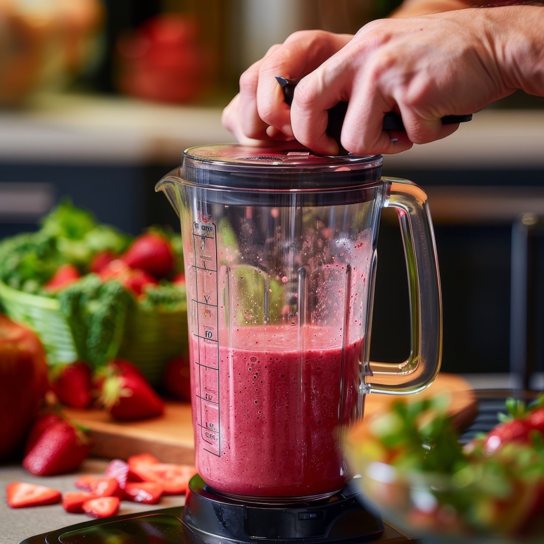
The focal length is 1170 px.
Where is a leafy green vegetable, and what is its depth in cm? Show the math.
Location: (96, 316)
Edge pixels: (92, 274), (100, 365)
Span in the image = sqrt((100 - 92)**2 + (365 - 274)**2) = 91 px
Actual span ~ 7.7 cm
Depth = focal length * actual span / span in the image = 1170 * 7.7 / 91 = 99.0 cm
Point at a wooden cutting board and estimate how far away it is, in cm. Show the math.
Location: (180, 422)
Edge pixels: (92, 439), (474, 396)
Span in the image = sqrt((474 - 92)**2 + (439 - 396)**2) = 384 px
Actual span ~ 30.3 cm
Depth = focal length * actual span / span in the image = 1170 * 30.3 / 384 = 92.3 cm
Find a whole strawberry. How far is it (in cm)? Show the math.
Location: (55, 447)
Edge pixels: (22, 462), (85, 433)
Span in the image = sqrt((85 - 22)**2 + (462 - 433)**2) = 69 px
Actual span ~ 5.1 cm
Depth = focal length * actual span / span in the image = 1170 * 5.1 / 69 = 86.5 cm
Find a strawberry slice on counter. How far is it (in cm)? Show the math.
Location: (166, 476)
Edge pixels: (131, 470), (190, 479)
Span in the image = sqrt((190 - 131)**2 + (479 - 470)**2) = 60 px
Actual span ~ 4.4 cm
Depth = focal length * actual span / span in the image = 1170 * 4.4 / 60 = 85.8 cm
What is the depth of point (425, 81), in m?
0.69
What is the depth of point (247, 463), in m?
0.76
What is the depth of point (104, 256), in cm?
110.6
